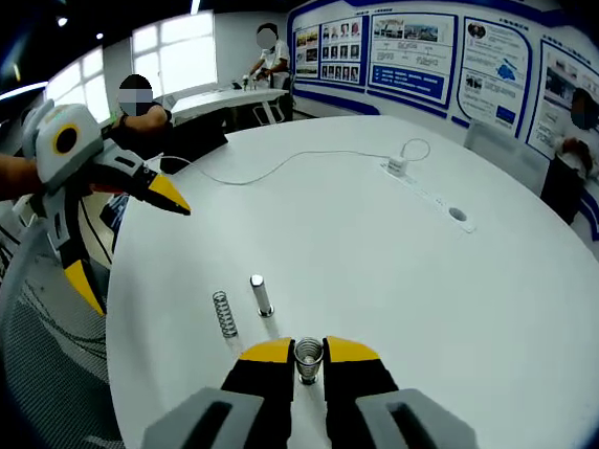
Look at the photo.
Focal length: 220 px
range to the surface at <348, 113> (feet)	9.7
distance camera to the surface at <449, 121> (feet)	5.3
distance from the surface at <154, 79> to the surface at <331, 66> (feet)	10.8
range to the surface at <331, 66> (feet)	9.1
Distance (the surface at <294, 338>, the surface at <398, 219>) (feet)	0.8
farther from lens, the surface at <398, 219> or the surface at <154, 79>	surface at <154, 79>
range the surface at <414, 296> to the surface at <449, 121> (feet)	7.2
